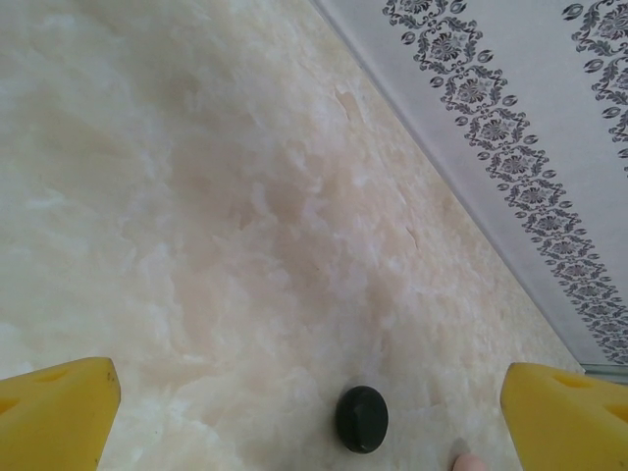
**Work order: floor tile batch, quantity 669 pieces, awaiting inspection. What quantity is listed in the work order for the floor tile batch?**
669 pieces

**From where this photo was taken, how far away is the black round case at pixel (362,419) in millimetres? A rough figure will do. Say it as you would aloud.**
two hundred ninety-two millimetres

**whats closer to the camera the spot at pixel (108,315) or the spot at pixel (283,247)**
the spot at pixel (108,315)

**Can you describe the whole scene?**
The view looks down on a glossy, cream and beige marbled surface with a small black oval object near the bottom. A pale grey-white area with dark floral bands runs diagonally across the upper right. Two yellow gripper fingers come in at the lower left and lower right.

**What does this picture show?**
A small black rounded object sits on a cream marbled surface beside a pale area with dark floral patterns, with yellow gripper fingers at the lower edges.

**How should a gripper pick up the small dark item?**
Close the fingers gently around its sides, since its rounded shape could slip or roll.

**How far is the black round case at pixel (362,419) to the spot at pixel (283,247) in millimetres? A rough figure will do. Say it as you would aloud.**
one hundred forty-four millimetres

